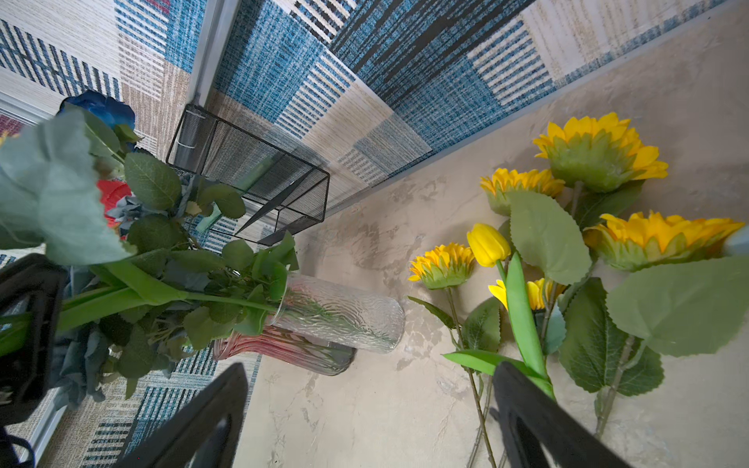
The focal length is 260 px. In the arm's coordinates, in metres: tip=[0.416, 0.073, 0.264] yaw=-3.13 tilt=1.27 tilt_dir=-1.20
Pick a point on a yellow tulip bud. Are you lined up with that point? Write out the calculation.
Yellow tulip bud: pixel (490, 246)
Spot straight below the gripper: (586, 421)
Offset right in the image ≈ -0.009 m
Offset up in the image ≈ 0.139 m
Image right, in the arm's axes = (cos(yaw), sin(yaw)) = (cos(-3.13), sin(-3.13)) = (-1.000, -0.012)
Image up, in the arm's axes = (-sin(yaw), cos(yaw)) = (0.012, -1.000)
Move = offset right × image right + offset up × image up = -0.009 × (-1.000, -0.012) + 0.139 × (0.012, -1.000) = (0.011, -0.139) m
Goal = tip + move = (0.416, 0.073) + (0.011, -0.139) = (0.427, -0.066) m
Distance to move = √(0.011² + (-0.139)²) = 0.139 m
Lined up (within 0.02 m)? 0.139 ≥ 0.02, so no
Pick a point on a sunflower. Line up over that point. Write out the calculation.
Sunflower: pixel (597, 151)
Spot straight below the gripper: (586, 421)
Offset right in the image ≈ 0.103 m
Offset up in the image ≈ 0.184 m
Image right, in the arm's axes = (cos(yaw), sin(yaw)) = (cos(-3.13), sin(-3.13)) = (-1.000, -0.012)
Image up, in the arm's axes = (-sin(yaw), cos(yaw)) = (0.012, -1.000)
Move = offset right × image right + offset up × image up = 0.103 × (-1.000, -0.012) + 0.184 × (0.012, -1.000) = (-0.101, -0.185) m
Goal = tip + move = (0.416, 0.073) + (-0.101, -0.185) = (0.315, -0.112) m
Distance to move = √((-0.101)² + (-0.185)²) = 0.211 m
Lined up before moving (within 0.02 m)? 0.211 ≥ 0.02, so no
